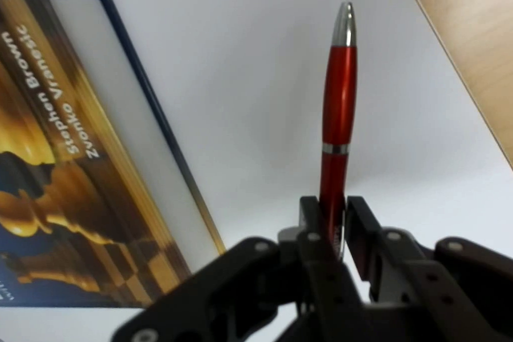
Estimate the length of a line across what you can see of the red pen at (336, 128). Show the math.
Actual size ≈ 1.2 cm
Opposite edges: (322, 127), (352, 130)
Size in the image = √((352 − 322)² + (130 − 127)²) = 30 px
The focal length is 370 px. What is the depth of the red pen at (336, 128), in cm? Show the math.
Distance = focal length × actual size ÷ size in the image = 370 × 1.2 ÷ 30 = 14.8 cm
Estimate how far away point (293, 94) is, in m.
0.181
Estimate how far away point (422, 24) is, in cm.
14.9
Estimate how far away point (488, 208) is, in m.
0.183
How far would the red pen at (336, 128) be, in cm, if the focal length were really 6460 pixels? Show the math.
Distance = focal length × actual size ÷ size in the image = 6460 × 1.2 ÷ 30 = 258.4 cm
